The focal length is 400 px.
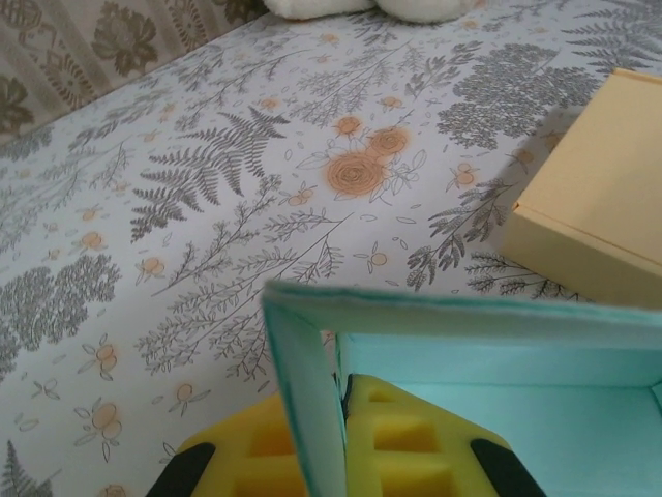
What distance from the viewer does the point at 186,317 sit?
0.785ft

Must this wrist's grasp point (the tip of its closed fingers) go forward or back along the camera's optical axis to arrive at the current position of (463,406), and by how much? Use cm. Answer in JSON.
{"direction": "forward", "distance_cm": 8.3}

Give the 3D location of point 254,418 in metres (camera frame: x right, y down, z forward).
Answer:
(-0.014, 0.030, 0.071)

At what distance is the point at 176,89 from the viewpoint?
390 millimetres

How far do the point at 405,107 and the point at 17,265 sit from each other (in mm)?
314

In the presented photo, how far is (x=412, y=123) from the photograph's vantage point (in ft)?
1.050

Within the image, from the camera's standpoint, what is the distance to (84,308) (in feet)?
0.824

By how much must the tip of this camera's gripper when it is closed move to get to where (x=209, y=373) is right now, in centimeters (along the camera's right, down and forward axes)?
(-6.9, 3.3, 12.3)

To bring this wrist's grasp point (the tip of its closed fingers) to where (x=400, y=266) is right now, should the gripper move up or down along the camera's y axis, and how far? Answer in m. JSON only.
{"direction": "up", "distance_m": 0.024}

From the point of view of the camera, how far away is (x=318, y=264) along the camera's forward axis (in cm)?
25.1

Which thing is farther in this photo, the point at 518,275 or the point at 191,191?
the point at 191,191

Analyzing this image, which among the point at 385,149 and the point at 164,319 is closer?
the point at 164,319

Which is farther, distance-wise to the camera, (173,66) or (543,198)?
(173,66)

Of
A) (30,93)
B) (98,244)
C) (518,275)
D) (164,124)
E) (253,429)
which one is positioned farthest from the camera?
(30,93)

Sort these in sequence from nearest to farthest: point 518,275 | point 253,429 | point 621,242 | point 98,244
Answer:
point 253,429, point 621,242, point 518,275, point 98,244

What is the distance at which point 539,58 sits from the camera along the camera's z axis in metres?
0.354

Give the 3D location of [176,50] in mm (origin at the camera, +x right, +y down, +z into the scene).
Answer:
(-180, -227, 456)

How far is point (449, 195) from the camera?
0.893 ft

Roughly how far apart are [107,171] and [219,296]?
0.560 ft

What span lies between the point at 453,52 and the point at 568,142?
0.622ft

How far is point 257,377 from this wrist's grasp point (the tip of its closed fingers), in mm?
131

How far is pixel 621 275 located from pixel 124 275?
284mm

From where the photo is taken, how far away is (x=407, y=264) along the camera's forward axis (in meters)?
0.244

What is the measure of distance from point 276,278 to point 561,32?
356 millimetres

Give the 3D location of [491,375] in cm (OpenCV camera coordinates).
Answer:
(6.8, 5.4, 17.3)

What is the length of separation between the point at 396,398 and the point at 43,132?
0.433m

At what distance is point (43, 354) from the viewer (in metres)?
0.235
